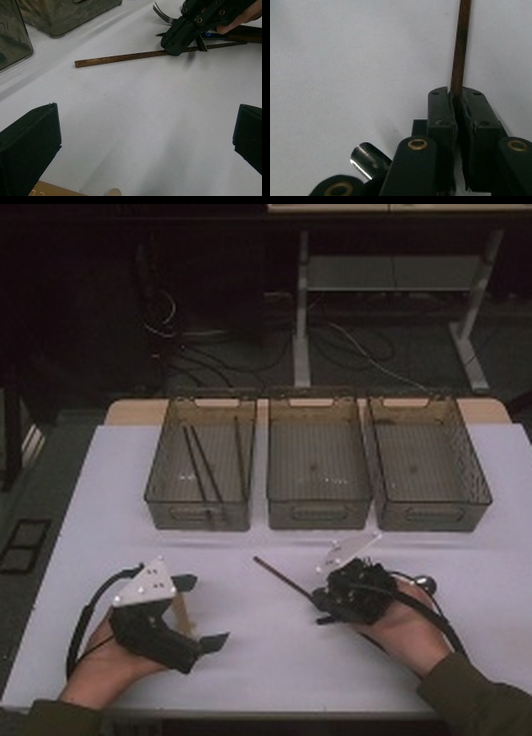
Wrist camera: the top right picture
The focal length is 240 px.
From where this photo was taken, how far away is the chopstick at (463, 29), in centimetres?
12.5 cm
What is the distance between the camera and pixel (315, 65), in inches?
5.1 in
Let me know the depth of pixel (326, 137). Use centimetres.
11.7 cm
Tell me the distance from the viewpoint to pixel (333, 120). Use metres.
0.119 m
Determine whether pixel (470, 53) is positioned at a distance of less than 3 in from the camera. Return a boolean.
False
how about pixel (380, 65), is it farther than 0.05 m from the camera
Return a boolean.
True
